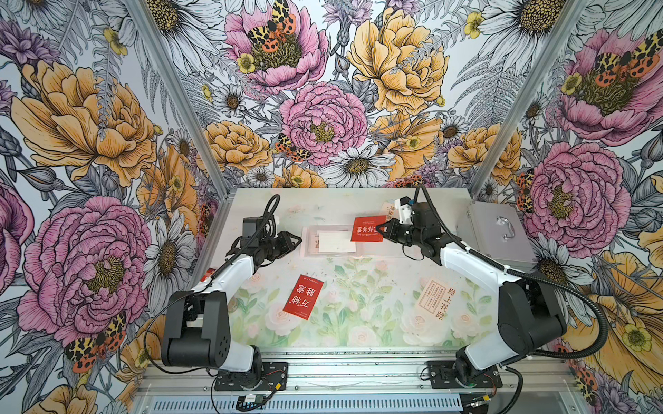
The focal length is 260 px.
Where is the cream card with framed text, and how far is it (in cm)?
(436, 297), 90.8 cm
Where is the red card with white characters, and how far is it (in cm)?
(301, 301), 90.0 cm
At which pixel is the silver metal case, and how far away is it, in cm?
(502, 230), 91.4 cm
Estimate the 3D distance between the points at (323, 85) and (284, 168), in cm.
41.2
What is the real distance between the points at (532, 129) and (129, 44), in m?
1.265
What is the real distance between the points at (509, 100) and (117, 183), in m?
1.261
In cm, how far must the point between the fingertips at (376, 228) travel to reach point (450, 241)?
28.4
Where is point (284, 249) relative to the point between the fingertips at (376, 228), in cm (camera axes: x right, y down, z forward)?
-29.7, 6.2, -8.1
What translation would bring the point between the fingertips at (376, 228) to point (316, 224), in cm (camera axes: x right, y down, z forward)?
-22.5, -0.4, 22.8
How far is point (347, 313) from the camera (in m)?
0.878
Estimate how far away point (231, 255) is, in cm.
64.3
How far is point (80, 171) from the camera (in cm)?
57.4
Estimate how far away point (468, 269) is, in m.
0.571
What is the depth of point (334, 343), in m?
0.817
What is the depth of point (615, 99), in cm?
63.8
